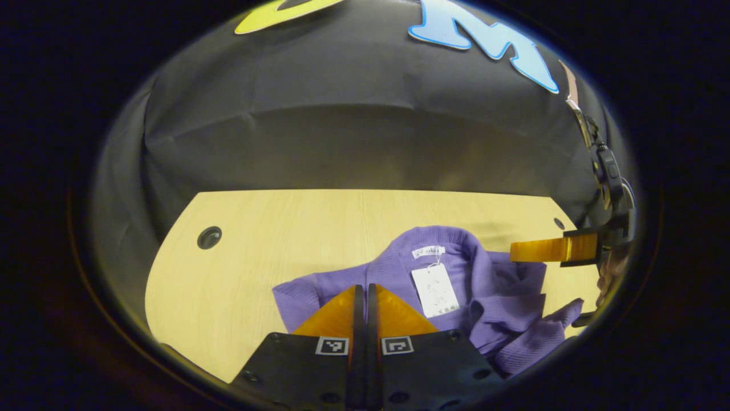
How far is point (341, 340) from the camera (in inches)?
2.53

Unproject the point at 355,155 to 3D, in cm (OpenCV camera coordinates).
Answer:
(-1.9, -12.6, 37.1)

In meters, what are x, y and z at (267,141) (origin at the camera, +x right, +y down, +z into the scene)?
(-0.215, -0.167, 0.339)

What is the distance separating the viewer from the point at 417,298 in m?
0.199

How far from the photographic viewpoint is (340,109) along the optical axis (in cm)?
30.0

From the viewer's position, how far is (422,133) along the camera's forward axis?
1.094 feet

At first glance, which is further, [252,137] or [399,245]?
[252,137]

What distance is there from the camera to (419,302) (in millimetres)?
195

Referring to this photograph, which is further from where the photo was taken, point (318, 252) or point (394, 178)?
point (394, 178)

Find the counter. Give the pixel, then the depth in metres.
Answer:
(274,240), 0.292 metres

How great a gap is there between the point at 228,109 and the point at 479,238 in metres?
0.641

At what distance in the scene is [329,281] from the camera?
21.2cm

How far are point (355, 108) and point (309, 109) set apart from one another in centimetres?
8.9

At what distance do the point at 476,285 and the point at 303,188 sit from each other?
0.420 meters

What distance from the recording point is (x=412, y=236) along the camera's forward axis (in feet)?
0.918

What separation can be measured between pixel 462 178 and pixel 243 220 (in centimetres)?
53.2

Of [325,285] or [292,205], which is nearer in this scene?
[325,285]

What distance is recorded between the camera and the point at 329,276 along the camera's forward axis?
8.59 inches
